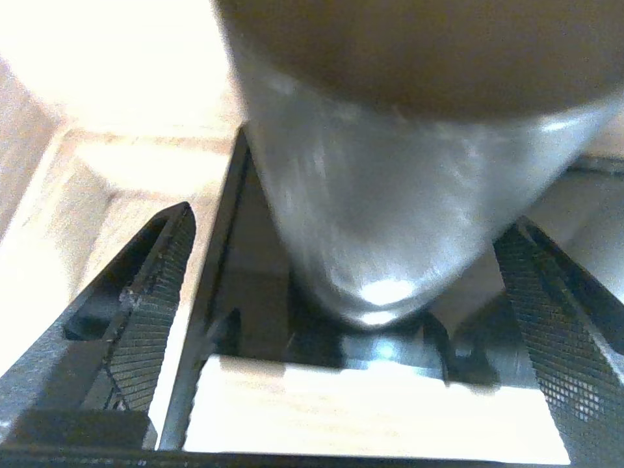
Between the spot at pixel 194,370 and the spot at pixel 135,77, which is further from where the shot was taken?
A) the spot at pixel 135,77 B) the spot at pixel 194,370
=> A
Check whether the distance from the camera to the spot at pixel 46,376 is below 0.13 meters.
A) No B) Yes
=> B
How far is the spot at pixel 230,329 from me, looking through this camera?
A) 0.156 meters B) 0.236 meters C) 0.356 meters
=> A
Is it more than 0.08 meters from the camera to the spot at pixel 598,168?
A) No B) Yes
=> B
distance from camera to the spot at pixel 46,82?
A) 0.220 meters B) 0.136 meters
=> A
